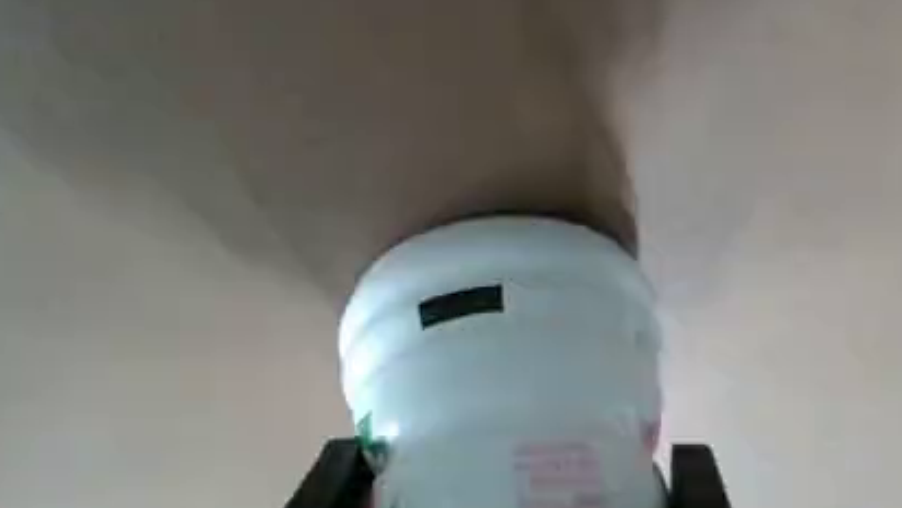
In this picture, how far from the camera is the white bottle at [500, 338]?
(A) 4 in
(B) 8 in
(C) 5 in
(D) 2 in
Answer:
C
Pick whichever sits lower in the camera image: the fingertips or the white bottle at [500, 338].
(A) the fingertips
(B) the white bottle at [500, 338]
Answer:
A
